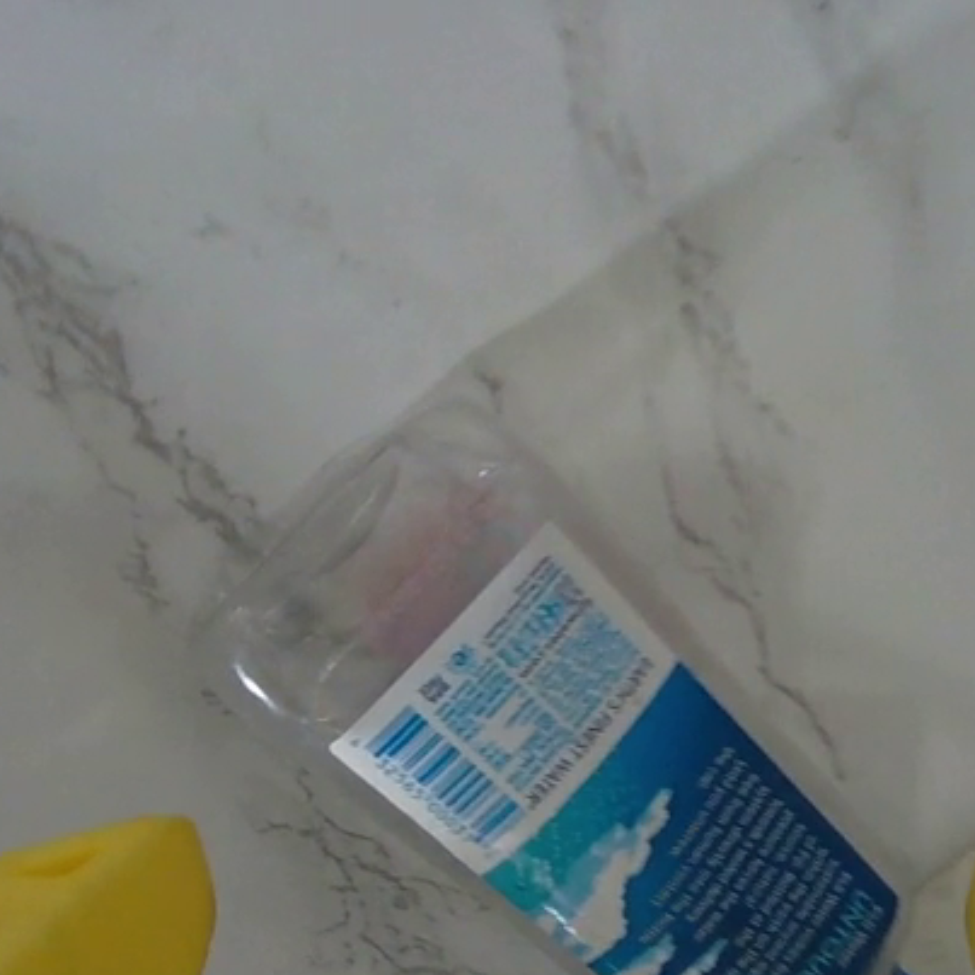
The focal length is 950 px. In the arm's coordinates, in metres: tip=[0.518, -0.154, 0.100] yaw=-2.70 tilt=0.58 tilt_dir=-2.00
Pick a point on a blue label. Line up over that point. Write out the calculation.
Blue label: pixel (688, 872)
Going straight down, the gripper lands at: (484, 772)
Gap right in the image ≈ 0.030 m
Gap up in the image ≈ -0.019 m
Image right, in the arm's axes = (cos(yaw), sin(yaw)) = (cos(-2.70), sin(-2.70)) = (-0.904, -0.427)
Image up, in the arm's axes = (-sin(yaw), cos(yaw)) = (0.427, -0.904)
Move = gap right × image right + gap up × image up = 0.030 × (-0.904, -0.427) + (-0.019) × (0.427, -0.904) = (-0.035, 0.004) m
New position = tip + move = (0.518, -0.154) + (-0.035, 0.004) = (0.483, -0.150) m
Distance to move = √((-0.035)² + 0.004²) = 0.035 m
Lined up before moving (within 0.02 m)? 0.035 ≥ 0.02, so no
